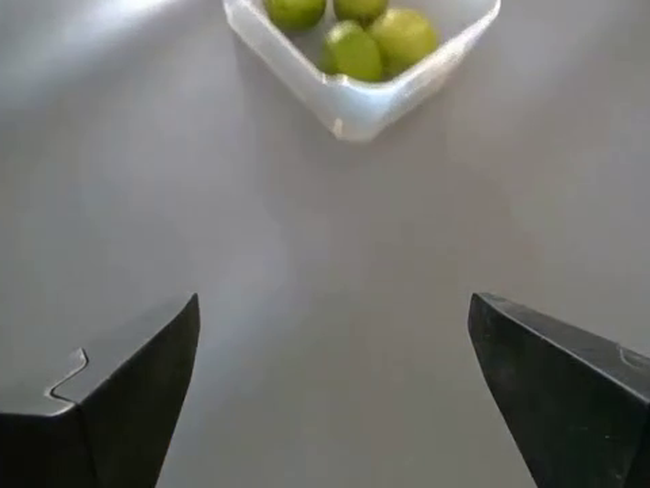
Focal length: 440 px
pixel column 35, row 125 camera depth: 34.1cm
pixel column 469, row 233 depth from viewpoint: 34.3cm
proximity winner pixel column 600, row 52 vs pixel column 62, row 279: pixel column 62, row 279
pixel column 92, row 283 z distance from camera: 30.7cm
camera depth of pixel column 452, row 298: 32.7cm
